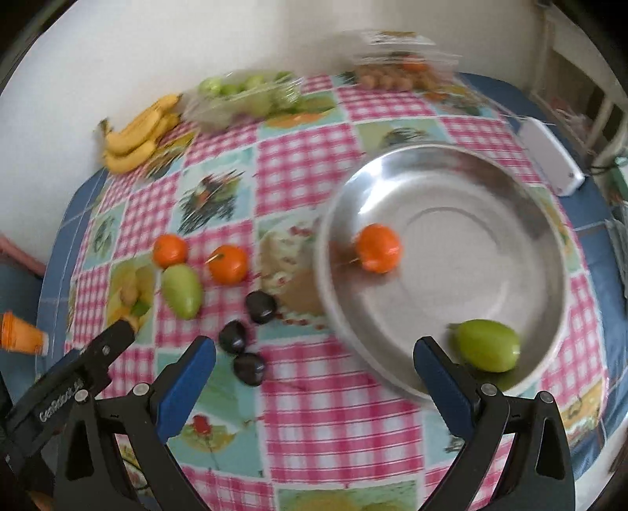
Which of the orange located at column 378, row 245 or the smooth green oval fruit located at column 489, row 344 would a right-to-left scan of the image pass over first?

The smooth green oval fruit.

If the orange located at column 378, row 245 were nudged slightly to the right in the image, would the gap between it and the smooth green oval fruit located at column 489, row 344 in the photo shrink?

Yes.

Which side of centre, right or left, is the only one the part of the steel bowl located at column 482, row 252 is absent from?

Left.

